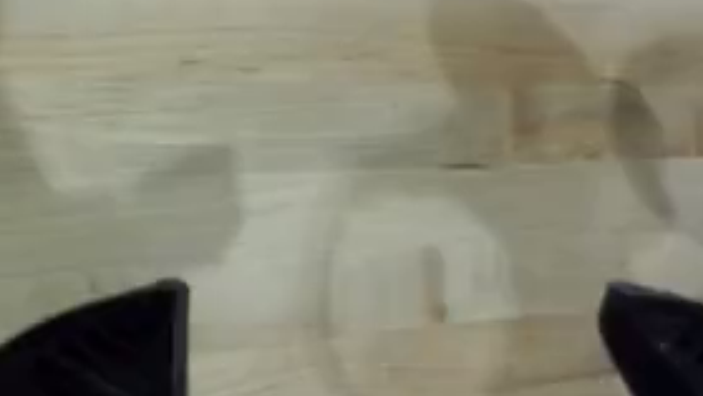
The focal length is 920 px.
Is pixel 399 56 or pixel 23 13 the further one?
pixel 399 56

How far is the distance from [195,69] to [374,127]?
108 millimetres

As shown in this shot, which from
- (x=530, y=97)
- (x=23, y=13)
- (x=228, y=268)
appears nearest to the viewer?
(x=23, y=13)

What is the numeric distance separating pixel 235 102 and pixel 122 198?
77 millimetres

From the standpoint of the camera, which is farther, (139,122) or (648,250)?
(648,250)

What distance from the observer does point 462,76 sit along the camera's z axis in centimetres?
53.8

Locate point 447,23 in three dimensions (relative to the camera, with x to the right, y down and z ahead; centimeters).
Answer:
(5.0, -9.5, 53.0)

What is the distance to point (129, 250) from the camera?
0.438m

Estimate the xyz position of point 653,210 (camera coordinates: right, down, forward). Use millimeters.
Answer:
(187, 9, 624)

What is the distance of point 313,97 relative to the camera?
488mm

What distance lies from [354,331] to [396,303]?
0.101ft

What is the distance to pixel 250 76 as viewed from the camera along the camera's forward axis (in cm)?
46.9

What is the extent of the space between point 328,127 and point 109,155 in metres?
0.122

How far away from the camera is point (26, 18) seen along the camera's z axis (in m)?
0.406

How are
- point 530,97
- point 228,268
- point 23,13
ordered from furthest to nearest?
point 530,97 > point 228,268 > point 23,13

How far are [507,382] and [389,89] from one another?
0.633 ft

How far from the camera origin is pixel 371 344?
517 millimetres

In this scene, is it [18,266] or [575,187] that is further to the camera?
[575,187]

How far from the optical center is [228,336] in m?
0.469

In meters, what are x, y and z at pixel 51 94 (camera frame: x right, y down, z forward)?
(-0.139, -0.049, 0.414)

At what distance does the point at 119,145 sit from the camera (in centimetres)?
43.3

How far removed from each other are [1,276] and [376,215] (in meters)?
0.207

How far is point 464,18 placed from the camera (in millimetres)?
536
